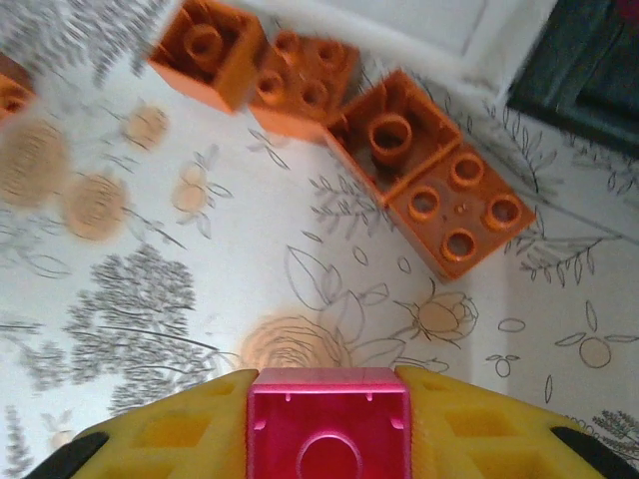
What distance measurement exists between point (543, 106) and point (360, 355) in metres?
0.094

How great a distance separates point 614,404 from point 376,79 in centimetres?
13.5

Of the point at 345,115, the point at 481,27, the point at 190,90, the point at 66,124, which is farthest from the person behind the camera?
the point at 66,124

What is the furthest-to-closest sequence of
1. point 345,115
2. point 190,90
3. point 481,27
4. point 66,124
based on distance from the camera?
point 66,124 > point 190,90 > point 345,115 > point 481,27

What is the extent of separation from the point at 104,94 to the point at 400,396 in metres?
0.173

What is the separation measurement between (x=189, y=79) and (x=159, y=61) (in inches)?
0.72

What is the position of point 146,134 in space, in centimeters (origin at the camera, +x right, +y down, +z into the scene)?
(-7.4, -4.4, 16.3)

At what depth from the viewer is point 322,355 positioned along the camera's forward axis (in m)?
0.135

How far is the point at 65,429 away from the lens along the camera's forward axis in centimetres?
14.5

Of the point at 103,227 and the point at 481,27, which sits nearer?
the point at 481,27

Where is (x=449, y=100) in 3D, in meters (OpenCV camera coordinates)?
(0.047, -0.052, 0.144)

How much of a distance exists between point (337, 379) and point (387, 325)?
5.7 cm

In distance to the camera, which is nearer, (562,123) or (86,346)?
(562,123)

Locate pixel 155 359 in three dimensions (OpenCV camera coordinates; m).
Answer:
(-0.062, 0.045, 0.145)

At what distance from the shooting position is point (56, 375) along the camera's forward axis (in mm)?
150

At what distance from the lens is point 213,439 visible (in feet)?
0.201

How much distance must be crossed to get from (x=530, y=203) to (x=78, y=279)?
0.174m

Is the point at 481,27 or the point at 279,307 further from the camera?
the point at 279,307

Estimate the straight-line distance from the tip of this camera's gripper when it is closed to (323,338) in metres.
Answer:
0.043

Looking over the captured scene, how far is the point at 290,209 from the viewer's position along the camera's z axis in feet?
0.481

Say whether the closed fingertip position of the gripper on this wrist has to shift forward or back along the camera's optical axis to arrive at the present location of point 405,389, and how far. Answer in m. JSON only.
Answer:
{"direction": "back", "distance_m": 0.017}

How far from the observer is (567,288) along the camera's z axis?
0.415ft

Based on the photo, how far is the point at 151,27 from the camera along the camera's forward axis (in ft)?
0.563

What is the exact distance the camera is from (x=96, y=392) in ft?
0.479

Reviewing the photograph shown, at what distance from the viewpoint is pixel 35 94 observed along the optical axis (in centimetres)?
17.5

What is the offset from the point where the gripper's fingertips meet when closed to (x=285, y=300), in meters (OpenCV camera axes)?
(-0.015, -0.013, 0.048)

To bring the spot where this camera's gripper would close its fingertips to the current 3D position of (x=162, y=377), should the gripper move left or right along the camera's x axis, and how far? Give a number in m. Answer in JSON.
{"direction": "left", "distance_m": 0.060}
